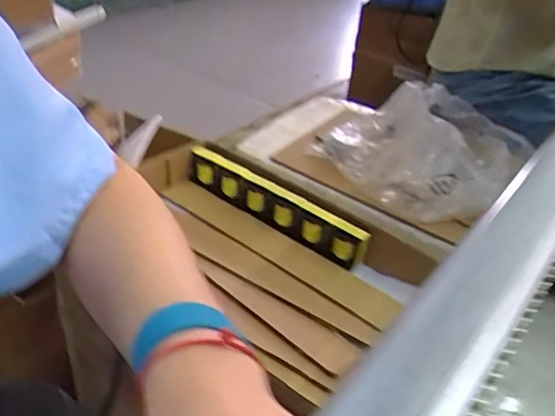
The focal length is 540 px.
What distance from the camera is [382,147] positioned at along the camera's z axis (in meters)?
0.824

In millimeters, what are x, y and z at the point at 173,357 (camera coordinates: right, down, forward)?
(-38, 54, 196)

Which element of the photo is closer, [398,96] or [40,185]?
[40,185]

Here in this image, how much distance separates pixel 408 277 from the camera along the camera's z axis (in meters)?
0.613

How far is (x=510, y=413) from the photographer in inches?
14.57

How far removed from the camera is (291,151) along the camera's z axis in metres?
0.874

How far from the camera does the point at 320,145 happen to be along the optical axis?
87.0 centimetres

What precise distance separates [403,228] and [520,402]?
37.6cm

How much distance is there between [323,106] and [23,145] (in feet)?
2.706

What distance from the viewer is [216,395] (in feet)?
0.591

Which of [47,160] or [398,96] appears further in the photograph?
[398,96]

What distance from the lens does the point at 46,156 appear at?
10.27 inches

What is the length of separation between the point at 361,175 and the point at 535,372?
0.432 m

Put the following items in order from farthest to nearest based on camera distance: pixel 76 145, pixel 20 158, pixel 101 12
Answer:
pixel 101 12 → pixel 76 145 → pixel 20 158

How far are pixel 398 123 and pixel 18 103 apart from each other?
71.0cm

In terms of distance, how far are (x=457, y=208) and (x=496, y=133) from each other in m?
0.176

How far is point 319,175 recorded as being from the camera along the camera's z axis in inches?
32.08

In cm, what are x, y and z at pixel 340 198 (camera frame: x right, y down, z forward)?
(9.0, -1.4, 77.6)

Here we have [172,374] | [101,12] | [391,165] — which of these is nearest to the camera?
[172,374]

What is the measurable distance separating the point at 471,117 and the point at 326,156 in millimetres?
294

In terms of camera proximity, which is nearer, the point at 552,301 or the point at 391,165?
the point at 552,301

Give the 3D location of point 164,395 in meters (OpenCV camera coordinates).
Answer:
(-0.039, 0.064, 0.185)

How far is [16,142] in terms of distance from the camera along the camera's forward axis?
24.3 centimetres
